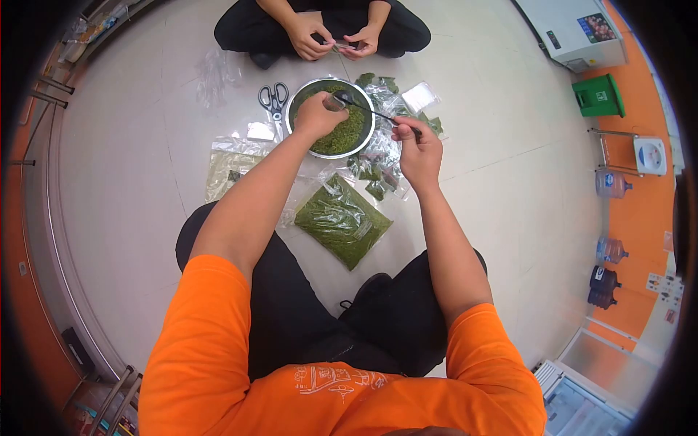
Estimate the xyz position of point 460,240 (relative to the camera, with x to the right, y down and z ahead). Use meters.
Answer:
(0.188, 0.025, 0.346)

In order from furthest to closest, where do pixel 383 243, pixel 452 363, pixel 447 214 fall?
1. pixel 383 243
2. pixel 447 214
3. pixel 452 363

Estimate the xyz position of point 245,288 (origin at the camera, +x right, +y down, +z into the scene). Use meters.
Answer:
(-0.120, 0.073, 0.233)

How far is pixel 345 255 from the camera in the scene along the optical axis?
0.609 meters

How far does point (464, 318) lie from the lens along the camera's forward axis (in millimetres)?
298

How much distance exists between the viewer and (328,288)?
651 millimetres

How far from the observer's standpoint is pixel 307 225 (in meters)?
0.586

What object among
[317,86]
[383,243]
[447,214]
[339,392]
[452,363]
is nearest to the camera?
[339,392]

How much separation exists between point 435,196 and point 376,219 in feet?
0.887

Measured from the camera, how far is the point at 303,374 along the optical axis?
22.9 cm

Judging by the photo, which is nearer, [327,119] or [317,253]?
[327,119]

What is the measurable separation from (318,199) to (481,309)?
0.464 meters

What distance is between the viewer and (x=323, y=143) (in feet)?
1.848

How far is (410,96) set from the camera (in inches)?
24.37

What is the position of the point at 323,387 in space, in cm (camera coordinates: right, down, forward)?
(-2.9, 18.9, 21.1)

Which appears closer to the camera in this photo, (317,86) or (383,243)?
(317,86)

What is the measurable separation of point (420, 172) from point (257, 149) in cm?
44.4

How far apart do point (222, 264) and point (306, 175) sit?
0.405 meters

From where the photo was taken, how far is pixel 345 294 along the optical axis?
0.664 m

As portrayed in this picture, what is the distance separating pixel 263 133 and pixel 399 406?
2.143ft

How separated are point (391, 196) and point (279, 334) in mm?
485

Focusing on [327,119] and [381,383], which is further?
[327,119]

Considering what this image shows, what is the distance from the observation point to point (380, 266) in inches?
26.93
